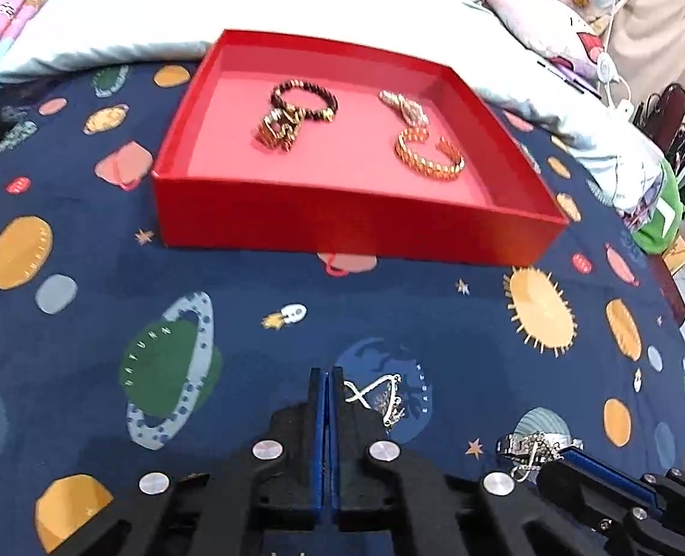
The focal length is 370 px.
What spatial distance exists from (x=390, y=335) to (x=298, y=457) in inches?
4.52

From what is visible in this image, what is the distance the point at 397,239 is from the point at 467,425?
0.347 ft

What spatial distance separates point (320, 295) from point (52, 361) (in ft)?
0.464

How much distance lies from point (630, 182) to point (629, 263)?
0.361m

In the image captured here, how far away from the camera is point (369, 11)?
47.5 centimetres

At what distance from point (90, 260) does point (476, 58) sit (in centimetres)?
56.4

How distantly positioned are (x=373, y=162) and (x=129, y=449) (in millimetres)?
246

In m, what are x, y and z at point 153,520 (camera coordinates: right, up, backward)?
(-0.036, -0.046, -0.052)

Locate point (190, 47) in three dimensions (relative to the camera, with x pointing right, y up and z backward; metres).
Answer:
(-0.148, 0.230, -0.288)

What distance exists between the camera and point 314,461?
0.077 metres

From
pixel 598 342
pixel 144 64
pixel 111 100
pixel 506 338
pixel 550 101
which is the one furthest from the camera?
pixel 550 101

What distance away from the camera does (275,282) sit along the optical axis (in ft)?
0.612

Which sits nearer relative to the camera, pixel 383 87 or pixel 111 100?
pixel 111 100

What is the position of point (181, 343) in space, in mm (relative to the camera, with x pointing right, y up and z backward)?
(-74, -30, -157)

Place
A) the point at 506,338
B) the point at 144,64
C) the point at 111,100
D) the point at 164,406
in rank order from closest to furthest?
the point at 164,406 → the point at 506,338 → the point at 111,100 → the point at 144,64

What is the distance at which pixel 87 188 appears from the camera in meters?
0.193

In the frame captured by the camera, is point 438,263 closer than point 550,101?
Yes

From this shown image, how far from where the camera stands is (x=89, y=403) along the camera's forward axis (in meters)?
0.128

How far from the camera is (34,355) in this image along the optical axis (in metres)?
0.129

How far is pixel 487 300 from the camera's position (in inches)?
8.50

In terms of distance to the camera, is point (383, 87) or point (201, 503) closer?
point (201, 503)

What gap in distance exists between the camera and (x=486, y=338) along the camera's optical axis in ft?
0.657

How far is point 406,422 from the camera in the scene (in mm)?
163
